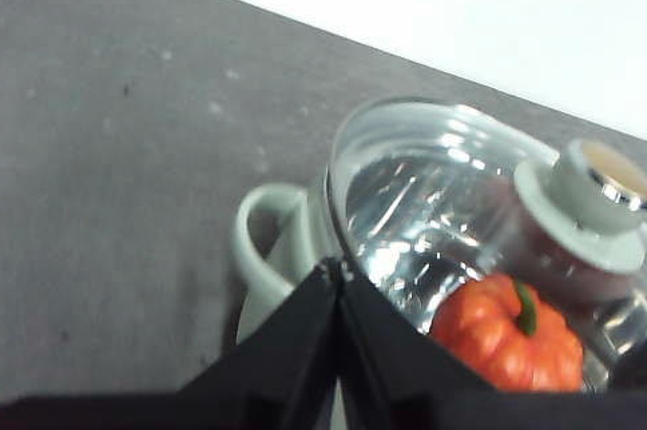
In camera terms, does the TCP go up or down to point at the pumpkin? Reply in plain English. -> Judging by the wrist camera, the tool tip reaches alignment with the pumpkin by moving down.
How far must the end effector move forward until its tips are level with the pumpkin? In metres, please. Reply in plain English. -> Along where the gripper points, the separation between its tips and the pumpkin is 0.131 m.
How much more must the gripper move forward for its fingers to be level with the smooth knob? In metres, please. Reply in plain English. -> Along the gripper's pointing direction, the smooth knob lies ahead of the fingertips by 0.125 m.
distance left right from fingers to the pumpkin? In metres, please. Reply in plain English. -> Compared with the fingertips, the pumpkin sits off to the side by 0.084 m right.
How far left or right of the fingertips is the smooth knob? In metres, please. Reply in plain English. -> Centering the tool tip on the smooth knob calls for a sideways translation of 0.111 m right.
